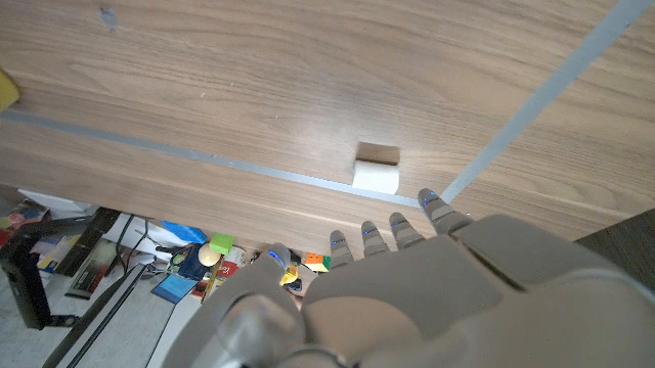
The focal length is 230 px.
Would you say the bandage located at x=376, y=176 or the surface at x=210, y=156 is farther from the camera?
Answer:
the surface at x=210, y=156
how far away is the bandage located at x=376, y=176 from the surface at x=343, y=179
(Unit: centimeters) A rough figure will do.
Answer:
6 centimeters
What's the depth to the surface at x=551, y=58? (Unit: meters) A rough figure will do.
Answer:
0.17 meters
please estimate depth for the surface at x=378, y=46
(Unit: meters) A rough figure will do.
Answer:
0.18 meters
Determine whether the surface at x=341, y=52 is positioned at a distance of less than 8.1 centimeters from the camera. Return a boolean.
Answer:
false
